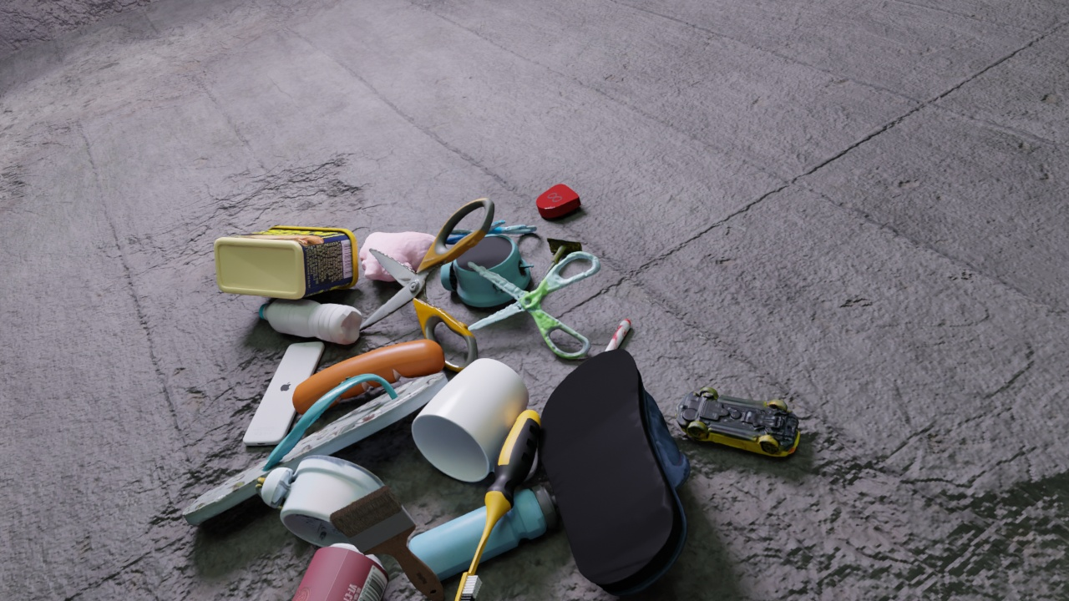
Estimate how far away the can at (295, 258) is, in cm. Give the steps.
Edge pixels: (214, 260), (359, 260)
Physical size ≈ 17.5 cm
Size in pixels = 359 - 214 = 145 px
Focal length ≈ 770 px
Distance = focal length × physical size / size in pixels = 770 × 17.5 / 145 = 92.9 cm
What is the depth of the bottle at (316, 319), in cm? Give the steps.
Edge pixels: (259, 309), (360, 328)
Physical size ≈ 12.0 cm
Size in pixels = √((360 - 259)² + (328 - 309)²) = 103 px
Distance = focal length × physical size / size in pixels = 770 × 12.0 / 103 = 89.7 cm
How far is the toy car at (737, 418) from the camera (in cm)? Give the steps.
Edge pixels: (677, 410), (799, 432)
Physical size ≈ 10.8 cm
Size in pixels = √((799 - 677)² + (432 - 410)²) = 124 px
Distance = focal length × physical size / size in pixels = 770 × 10.8 / 124 = 67.1 cm
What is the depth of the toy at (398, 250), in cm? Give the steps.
Edge pixels: (358, 253), (427, 250)
Physical size ≈ 8.6 cm
Size in pixels = √((427 - 358)² + (253 - 250)²) = 69 px
Distance = focal length × physical size / size in pixels = 770 × 8.6 / 69 = 96.0 cm
